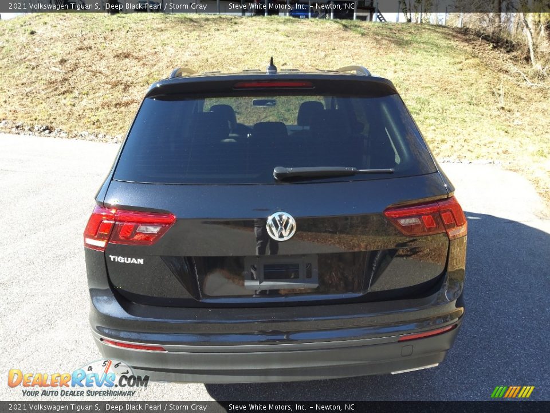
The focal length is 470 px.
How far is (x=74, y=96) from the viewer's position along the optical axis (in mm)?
18938

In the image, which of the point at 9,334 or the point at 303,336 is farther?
the point at 9,334

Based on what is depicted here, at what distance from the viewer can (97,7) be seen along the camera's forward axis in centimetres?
3097

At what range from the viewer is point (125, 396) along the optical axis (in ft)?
9.30

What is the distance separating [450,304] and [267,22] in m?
28.2

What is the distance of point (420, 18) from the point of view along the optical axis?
33.6 meters

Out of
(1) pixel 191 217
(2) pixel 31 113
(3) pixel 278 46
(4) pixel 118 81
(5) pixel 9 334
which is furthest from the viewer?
(3) pixel 278 46

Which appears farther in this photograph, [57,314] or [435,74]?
[435,74]

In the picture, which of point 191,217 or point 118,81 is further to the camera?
point 118,81

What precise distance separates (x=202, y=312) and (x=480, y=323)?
94.9 inches

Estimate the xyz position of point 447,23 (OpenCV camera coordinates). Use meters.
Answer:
(11.16, -11.83, 30.70)

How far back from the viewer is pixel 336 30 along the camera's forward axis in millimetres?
26828

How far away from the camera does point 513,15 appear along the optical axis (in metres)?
23.6

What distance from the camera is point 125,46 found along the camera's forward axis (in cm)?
2375

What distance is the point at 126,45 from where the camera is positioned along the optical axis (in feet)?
78.1

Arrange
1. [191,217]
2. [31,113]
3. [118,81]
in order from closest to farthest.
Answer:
[191,217] → [31,113] → [118,81]

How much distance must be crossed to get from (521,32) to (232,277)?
89.4ft

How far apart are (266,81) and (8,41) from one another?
89.9 feet

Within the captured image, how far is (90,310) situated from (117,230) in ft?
1.63

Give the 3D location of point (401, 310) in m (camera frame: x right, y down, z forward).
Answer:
(0.58, 0.48, 2.18)

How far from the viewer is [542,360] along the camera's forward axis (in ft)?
10.3

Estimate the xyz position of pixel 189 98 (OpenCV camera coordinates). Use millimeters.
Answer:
(-457, -577, 2543)

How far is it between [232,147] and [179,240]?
0.54 m
